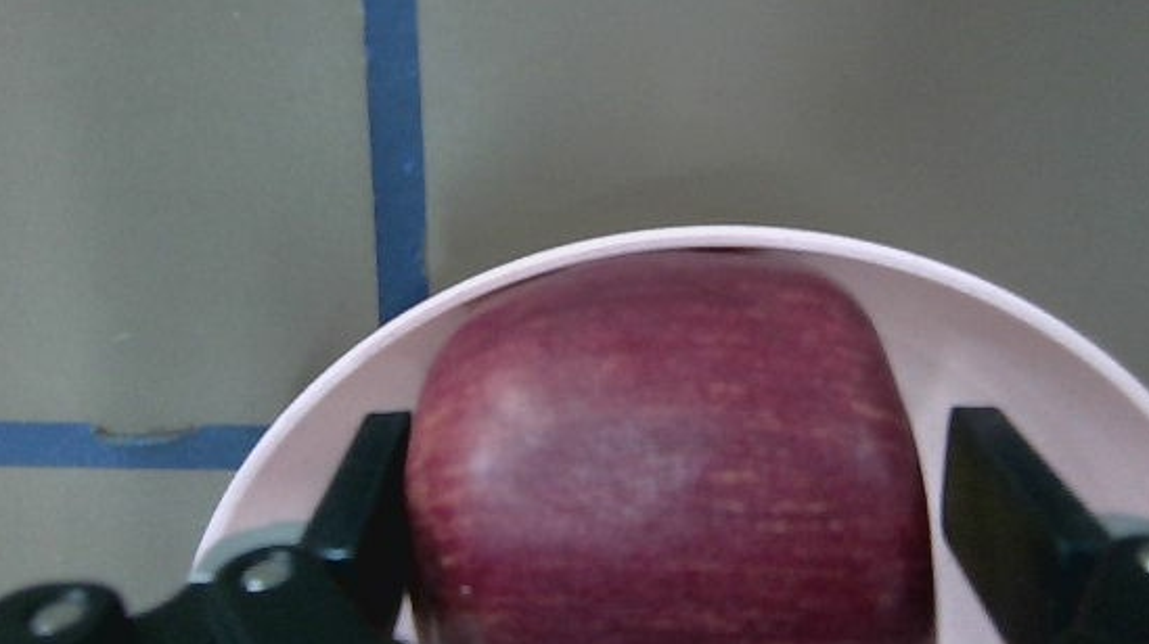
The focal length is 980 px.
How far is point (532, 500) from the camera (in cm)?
11.9
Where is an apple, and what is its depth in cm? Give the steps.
Pixel: (668, 504)
Edges: (407, 481), (921, 481)
Size in pixels = 921 - 407 = 514 px
Actual size ~ 6.5 cm
Depth = focal length * actual size / size in pixels = 980 * 6.5 / 514 = 12.4 cm
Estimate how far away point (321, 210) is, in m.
0.184
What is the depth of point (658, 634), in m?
0.116
